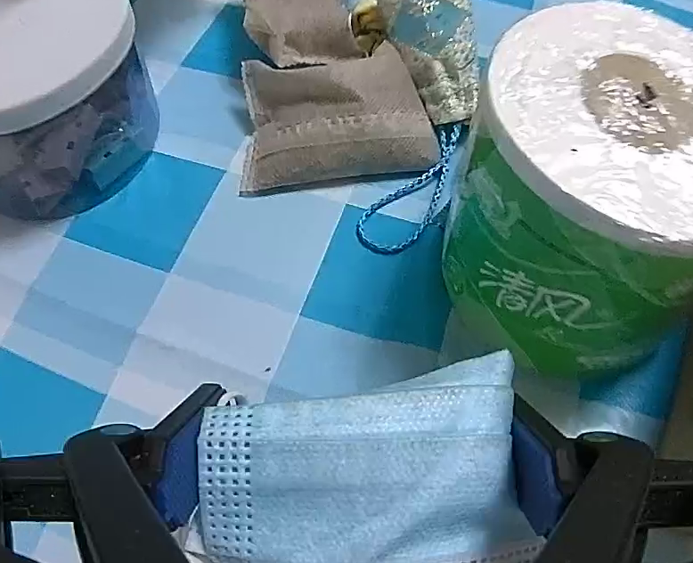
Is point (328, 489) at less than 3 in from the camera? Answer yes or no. no
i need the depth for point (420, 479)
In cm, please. That's 12.0 cm.
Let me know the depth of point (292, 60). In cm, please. Close to 29.7 cm.
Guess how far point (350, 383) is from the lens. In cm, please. 24.4 cm from the camera.
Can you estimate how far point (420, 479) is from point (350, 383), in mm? That's roughly 125 mm.
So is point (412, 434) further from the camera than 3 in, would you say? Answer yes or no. yes
